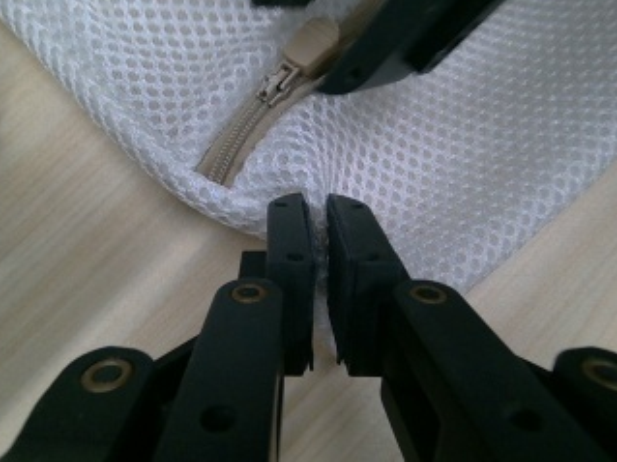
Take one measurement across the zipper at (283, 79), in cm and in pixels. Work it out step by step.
True size ≈ 1.1 cm
Edge pixels: (271, 70), (303, 95)
Size in the image = sqrt((303 - 271)^2 + (95 - 70)^2) = 41 px
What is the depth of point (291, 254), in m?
0.072
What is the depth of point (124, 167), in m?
0.119
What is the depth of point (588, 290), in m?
0.123
